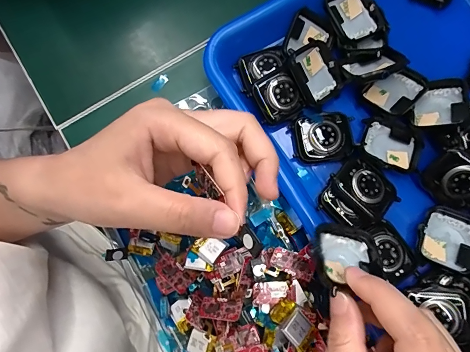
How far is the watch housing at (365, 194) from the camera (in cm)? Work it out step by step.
Edges: (341, 167), (387, 210)
True size ≈ 4.4 cm
Size in the image = √((387 - 341)² + (210 - 167)²) = 63 px
Focal length ≈ 350 px
Depth = focal length · true size / size in the image = 350 · 4.4 / 63 = 24.4 cm
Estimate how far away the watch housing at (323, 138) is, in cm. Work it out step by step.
Edges: (292, 138), (353, 138)
True size ≈ 4.4 cm
Size in the image = 353 - 292 = 61 px
Depth = focal length · true size / size in the image = 350 · 4.4 / 61 = 25.2 cm
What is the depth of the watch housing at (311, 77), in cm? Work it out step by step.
Edges: (303, 46), (328, 99)
True size ≈ 4.3 cm
Size in the image = √((328 - 303)² + (99 - 46)²) = 59 px
Depth = focal length · true size / size in the image = 350 · 4.3 / 59 = 25.5 cm
